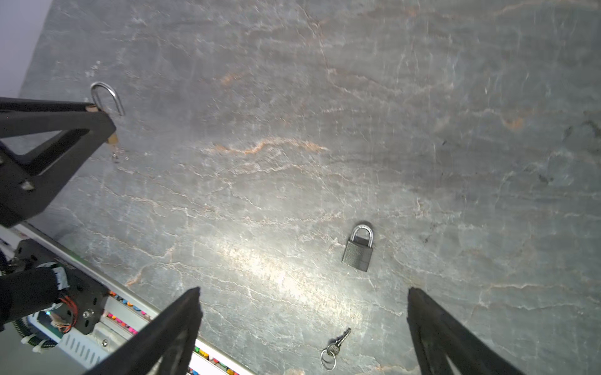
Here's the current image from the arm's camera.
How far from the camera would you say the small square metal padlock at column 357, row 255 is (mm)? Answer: about 256 millimeters
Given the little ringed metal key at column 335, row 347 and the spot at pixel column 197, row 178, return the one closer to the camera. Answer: the little ringed metal key at column 335, row 347
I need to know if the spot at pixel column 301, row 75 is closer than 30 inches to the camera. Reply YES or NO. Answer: YES
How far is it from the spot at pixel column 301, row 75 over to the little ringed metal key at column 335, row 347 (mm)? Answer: about 342 millimeters
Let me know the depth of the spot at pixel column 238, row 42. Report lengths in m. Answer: about 0.322 meters
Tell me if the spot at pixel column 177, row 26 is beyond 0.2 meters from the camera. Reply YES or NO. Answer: YES
